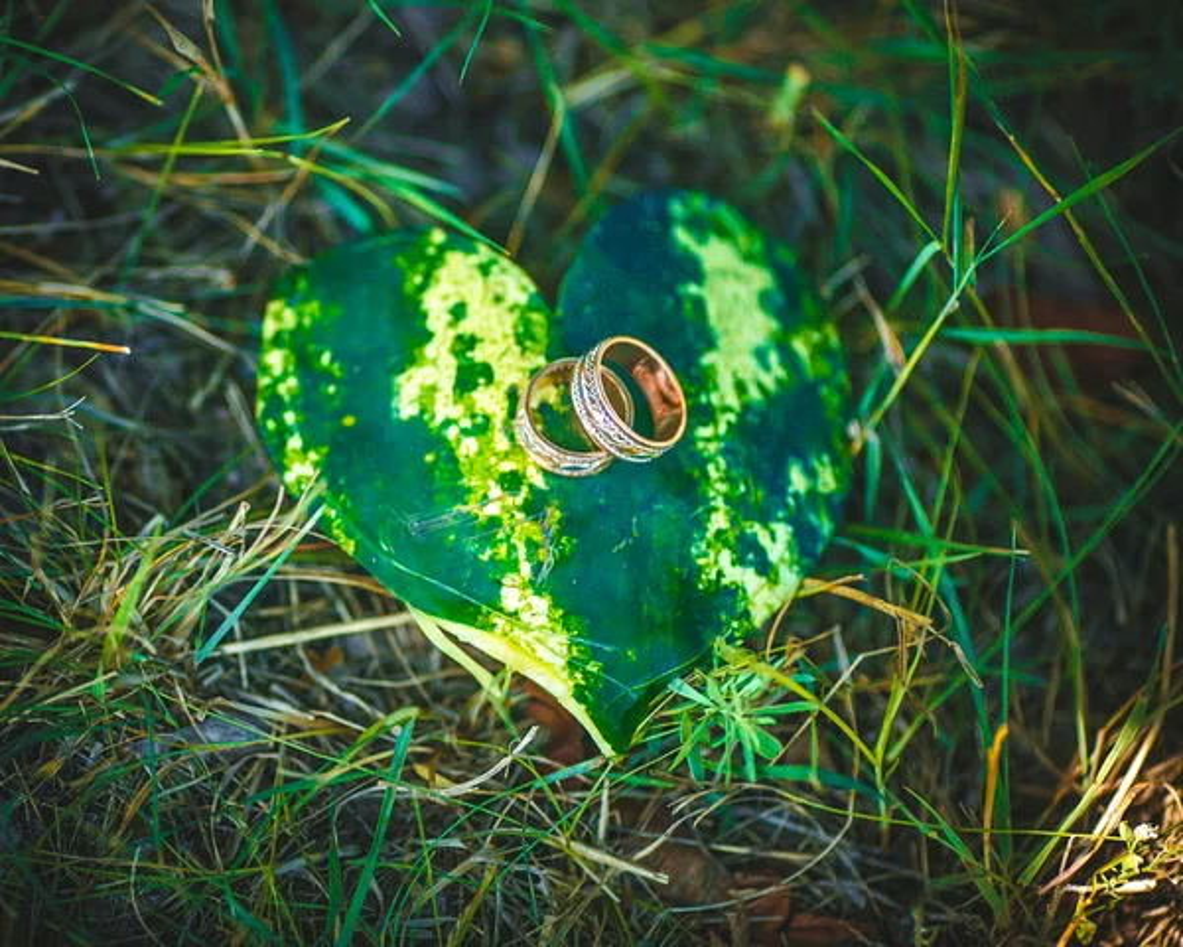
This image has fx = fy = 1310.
how much behind point (x=405, y=496) is point (x=424, y=115)
Tell me briefly. Answer: 6.9cm more distance.
Camera distance of the pair of wedding rings? Tell me briefly. Answer: About 21.2cm from the camera.
From where this photo was taken, how far away is the heart-shaped watermelon slice? Tell me briefly. Answer: 22.3cm.
If I'm looking through this camera, how far away is point (x=633, y=289)? Tell me briefly. Answer: Roughly 24.1cm from the viewpoint.
Find the distance between point (x=249, y=788) and the camera. Tell me briefly. Answer: Maybe 23.2cm.
Please compute the straight-line distance between point (x=405, y=496) and the pair of wedding rings at (x=606, y=409). Tell me briefly. Answer: Somewhere around 4.0cm.
